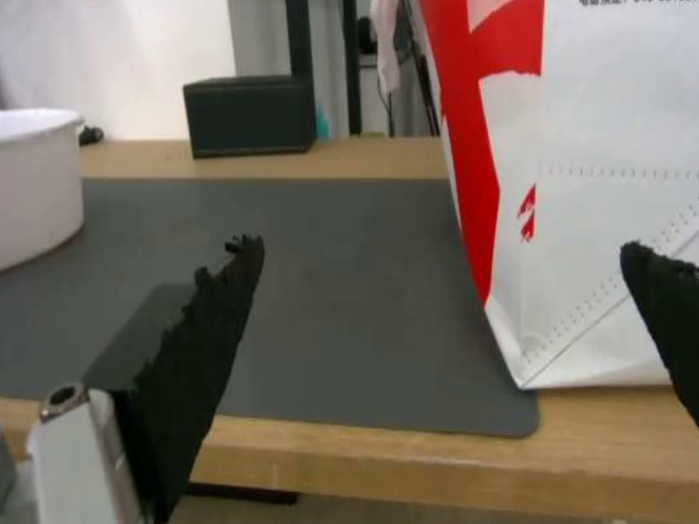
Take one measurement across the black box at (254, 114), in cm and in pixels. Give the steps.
True span: about 22.1 cm
Edge pixels: (187, 119), (314, 111)
Span in the image = sqrt((314 - 187)^2 + (119 - 111)^2) = 127 px
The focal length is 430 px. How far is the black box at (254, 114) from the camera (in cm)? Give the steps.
Depth = focal length * true span / span in the image = 430 * 22.1 / 127 = 74.8 cm
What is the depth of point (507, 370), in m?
0.31
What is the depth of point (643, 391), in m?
0.29
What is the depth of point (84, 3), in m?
0.88
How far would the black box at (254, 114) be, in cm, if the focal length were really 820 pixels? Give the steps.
Depth = focal length * true span / span in the image = 820 * 22.1 / 127 = 142.7 cm
